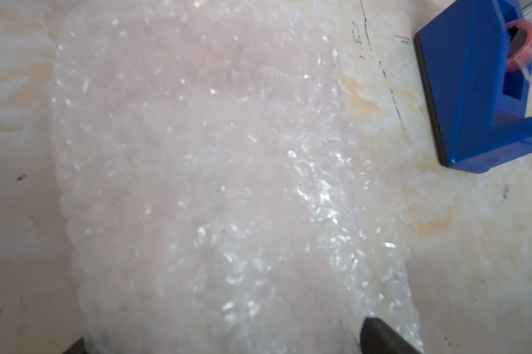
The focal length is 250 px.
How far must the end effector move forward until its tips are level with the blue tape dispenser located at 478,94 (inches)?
7
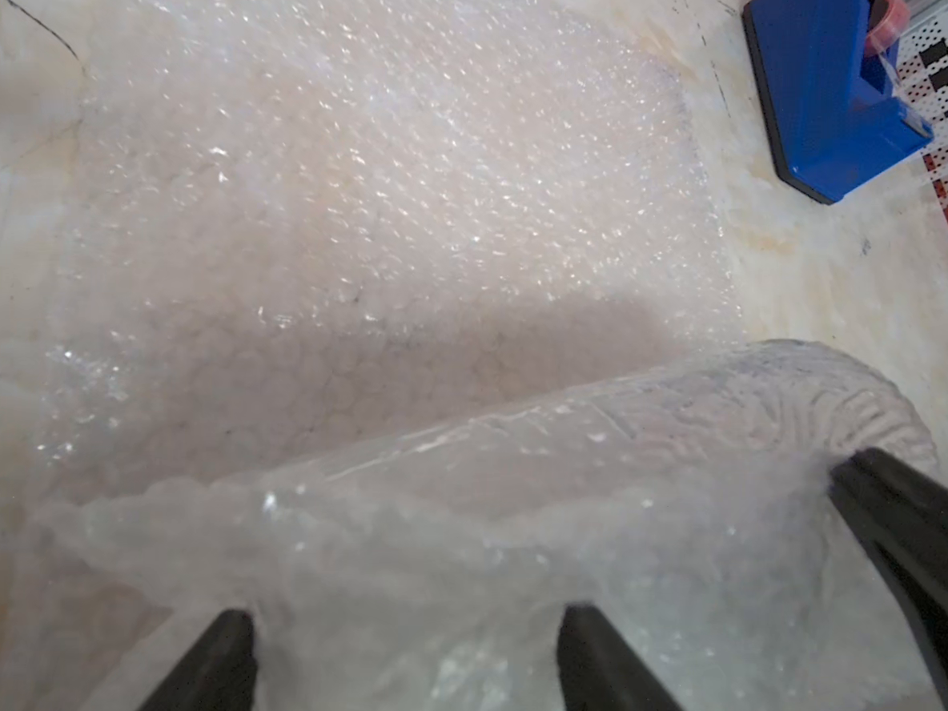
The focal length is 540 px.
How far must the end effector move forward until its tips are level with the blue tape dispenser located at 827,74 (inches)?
12
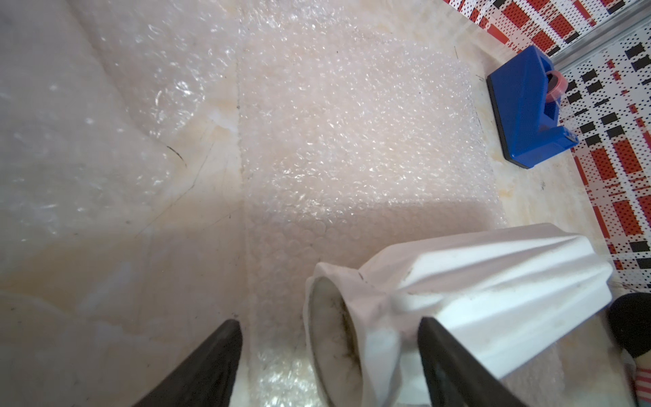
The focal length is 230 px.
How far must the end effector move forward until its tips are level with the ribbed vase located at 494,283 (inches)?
1
